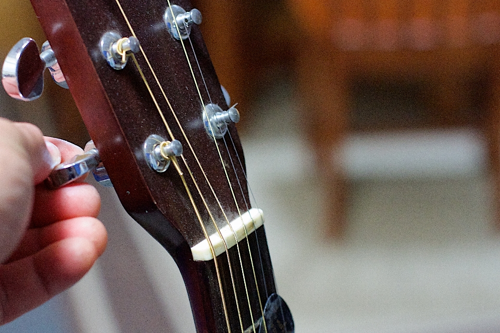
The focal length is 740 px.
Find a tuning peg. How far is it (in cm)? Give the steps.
Location: (79, 169)
Opposite edges: (46, 179), (101, 162)
Span in the image = √((101 − 46)² + (179 − 162)²) = 58 px
Physical span ≈ 3.0 cm
Depth = focal length × physical span ÷ span in the image = 740 × 3.0 ÷ 58 = 38.3 cm
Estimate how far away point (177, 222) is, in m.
0.41
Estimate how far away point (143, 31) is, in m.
0.41
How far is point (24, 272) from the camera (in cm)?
39.7
